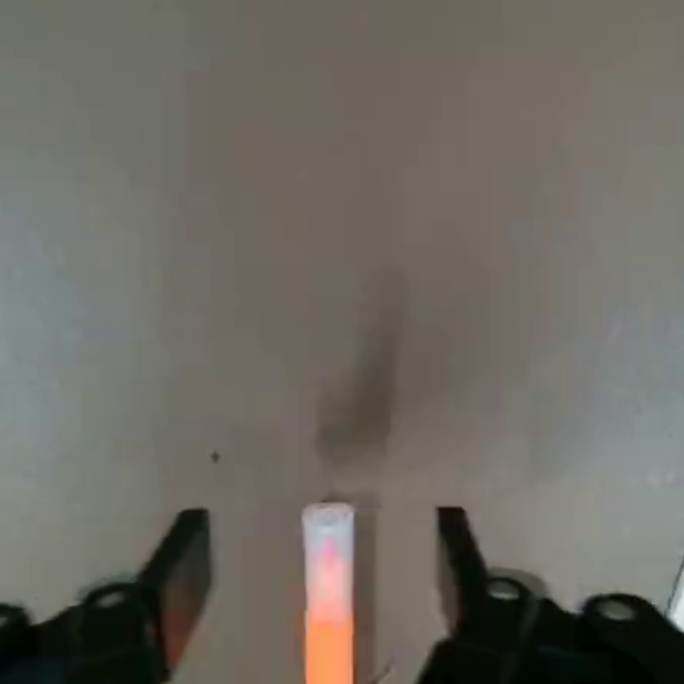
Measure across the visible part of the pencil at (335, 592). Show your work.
Physical size ≈ 1.5 cm
Edges: (305, 592), (353, 592)
Size in pixels = 353 - 305 = 48 px
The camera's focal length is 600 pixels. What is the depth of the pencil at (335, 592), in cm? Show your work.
Depth = focal length · physical size / size in pixels = 600 · 1.5 / 48 = 18.8 cm
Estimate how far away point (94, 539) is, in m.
0.198
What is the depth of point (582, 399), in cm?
17.4
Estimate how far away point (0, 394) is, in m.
0.186
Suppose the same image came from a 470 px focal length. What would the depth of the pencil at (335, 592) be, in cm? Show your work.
Depth = focal length · physical size / size in pixels = 470 · 1.5 / 48 = 14.7 cm
